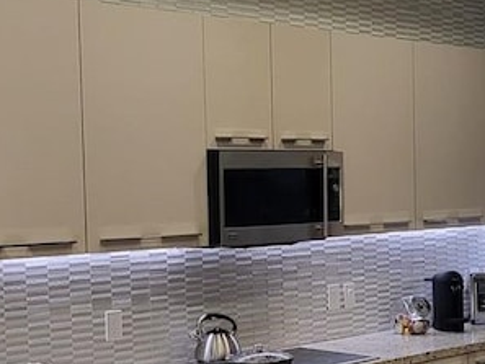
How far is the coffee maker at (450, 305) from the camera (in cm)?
509.4
